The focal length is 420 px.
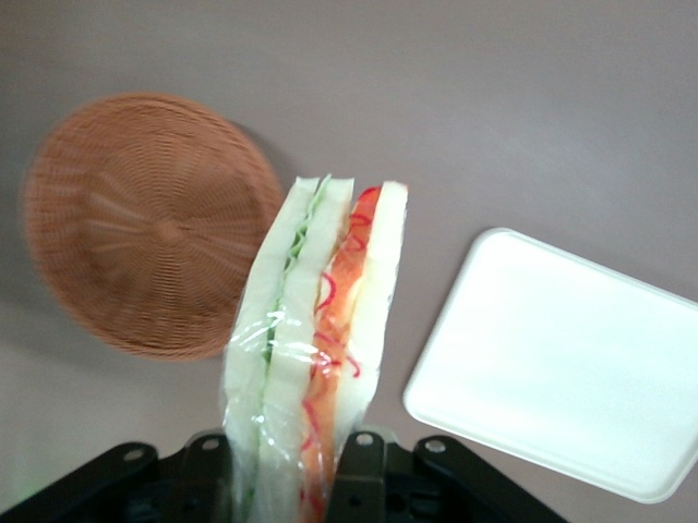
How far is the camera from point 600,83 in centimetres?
45.2

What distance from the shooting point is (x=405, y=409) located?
551 millimetres

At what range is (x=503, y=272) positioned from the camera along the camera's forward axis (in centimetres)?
50.0

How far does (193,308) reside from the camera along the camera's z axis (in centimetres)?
51.5

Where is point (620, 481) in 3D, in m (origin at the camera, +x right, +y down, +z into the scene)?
(0.354, 0.283, 0.556)

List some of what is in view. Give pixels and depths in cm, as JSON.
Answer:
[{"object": "tray", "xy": [567, 365], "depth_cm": 52.2}, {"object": "basket", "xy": [147, 224], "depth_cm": 49.9}]

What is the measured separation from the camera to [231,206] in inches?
19.19

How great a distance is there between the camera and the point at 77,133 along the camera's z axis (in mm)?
441

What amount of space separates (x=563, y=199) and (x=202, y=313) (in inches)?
17.53

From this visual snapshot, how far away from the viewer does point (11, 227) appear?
1.701 ft

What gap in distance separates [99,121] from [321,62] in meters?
0.24

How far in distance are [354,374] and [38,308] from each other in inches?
22.74

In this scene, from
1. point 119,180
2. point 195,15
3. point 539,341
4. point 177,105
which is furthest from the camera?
point 539,341

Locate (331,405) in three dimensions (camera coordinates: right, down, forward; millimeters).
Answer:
(-6, 41, 124)

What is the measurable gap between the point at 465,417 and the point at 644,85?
43.4 cm

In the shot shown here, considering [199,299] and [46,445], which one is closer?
[199,299]

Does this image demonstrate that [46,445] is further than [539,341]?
Yes

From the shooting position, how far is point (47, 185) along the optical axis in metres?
0.46
